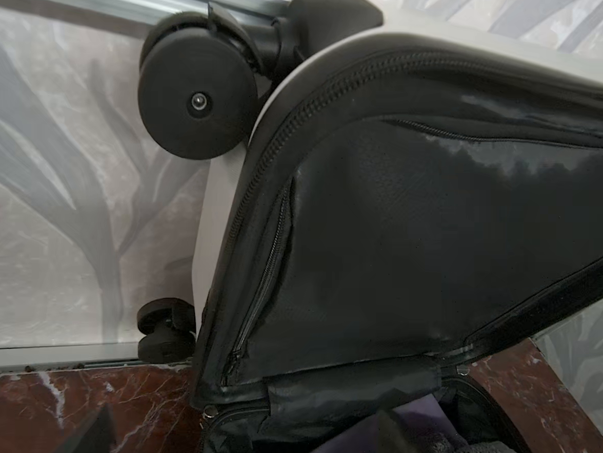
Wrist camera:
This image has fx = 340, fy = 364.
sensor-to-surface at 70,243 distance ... 303 mm.
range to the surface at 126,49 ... 217 mm.
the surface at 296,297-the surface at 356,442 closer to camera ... The surface at 296,297.
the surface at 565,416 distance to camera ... 641 mm.
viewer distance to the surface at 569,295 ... 391 mm.
